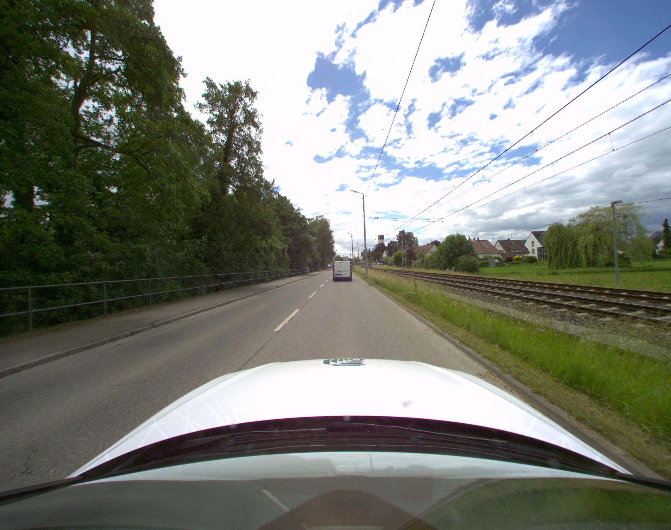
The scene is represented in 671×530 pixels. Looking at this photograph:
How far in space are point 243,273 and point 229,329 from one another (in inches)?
621

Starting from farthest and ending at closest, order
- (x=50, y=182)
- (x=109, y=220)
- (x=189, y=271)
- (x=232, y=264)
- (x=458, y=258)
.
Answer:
1. (x=458, y=258)
2. (x=232, y=264)
3. (x=189, y=271)
4. (x=109, y=220)
5. (x=50, y=182)

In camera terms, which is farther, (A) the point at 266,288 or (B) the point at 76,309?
(A) the point at 266,288

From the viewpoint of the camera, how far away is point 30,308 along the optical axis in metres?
7.40

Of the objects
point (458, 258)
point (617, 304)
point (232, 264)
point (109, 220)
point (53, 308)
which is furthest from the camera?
point (458, 258)

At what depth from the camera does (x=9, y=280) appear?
23.8ft

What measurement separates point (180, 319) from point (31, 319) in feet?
11.3

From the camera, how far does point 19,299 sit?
289 inches

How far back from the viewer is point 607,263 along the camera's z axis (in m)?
46.3

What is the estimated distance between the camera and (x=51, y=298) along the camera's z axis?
25.3 ft

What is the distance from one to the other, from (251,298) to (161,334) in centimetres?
735

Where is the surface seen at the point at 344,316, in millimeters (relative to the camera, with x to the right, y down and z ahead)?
(132, 1566, 7473)

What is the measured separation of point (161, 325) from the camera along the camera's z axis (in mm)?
7362

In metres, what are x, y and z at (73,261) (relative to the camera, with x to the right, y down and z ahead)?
(-8.45, -0.06, 7.95)

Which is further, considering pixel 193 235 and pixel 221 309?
pixel 193 235

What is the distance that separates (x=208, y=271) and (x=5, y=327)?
335 inches

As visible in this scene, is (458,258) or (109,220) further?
(458,258)

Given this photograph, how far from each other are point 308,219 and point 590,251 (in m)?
54.2

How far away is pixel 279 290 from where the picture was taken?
1774 centimetres

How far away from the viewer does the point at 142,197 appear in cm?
771

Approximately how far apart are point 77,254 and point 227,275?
9449 millimetres

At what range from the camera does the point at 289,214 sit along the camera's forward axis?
150 feet

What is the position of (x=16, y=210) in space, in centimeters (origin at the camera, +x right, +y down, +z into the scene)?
(-961, -156, 745)
